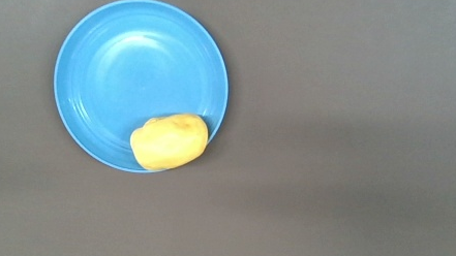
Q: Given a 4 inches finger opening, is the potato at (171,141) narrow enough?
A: Yes
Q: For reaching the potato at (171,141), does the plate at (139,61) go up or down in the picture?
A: Down
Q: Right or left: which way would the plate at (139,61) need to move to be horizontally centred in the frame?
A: Right
